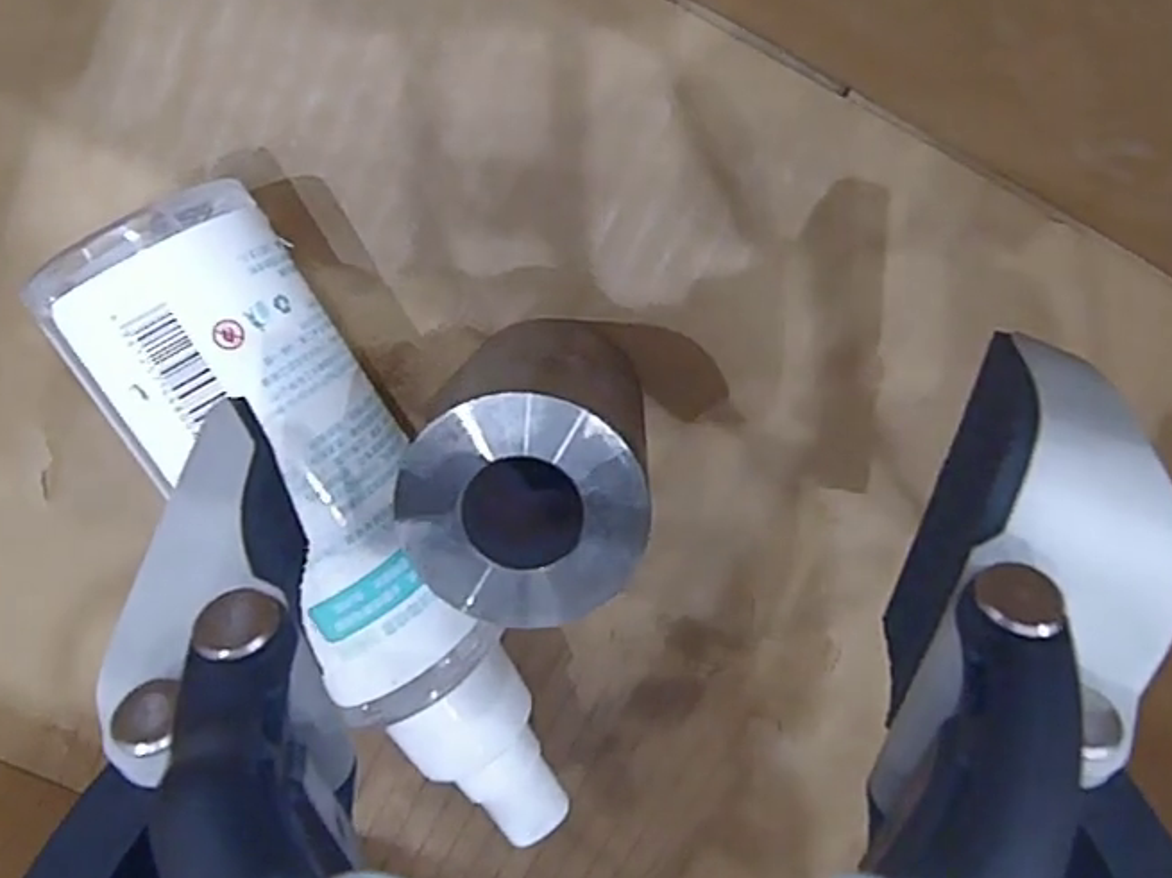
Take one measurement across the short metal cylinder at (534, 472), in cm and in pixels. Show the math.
Actual size ≈ 3.7 cm
Edges: (396, 484), (646, 464)
Size in pixels = √((646 - 396)² + (484 - 464)²) = 251 px
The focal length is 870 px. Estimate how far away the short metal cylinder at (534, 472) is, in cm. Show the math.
Depth = focal length × actual size / size in pixels = 870 × 3.7 / 251 = 12.8 cm
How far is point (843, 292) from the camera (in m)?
0.172
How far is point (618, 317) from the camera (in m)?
0.172
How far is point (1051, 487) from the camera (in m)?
0.090
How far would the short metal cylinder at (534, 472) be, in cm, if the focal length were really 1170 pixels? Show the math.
Depth = focal length × actual size / size in pixels = 1170 × 3.7 / 251 = 17.2 cm
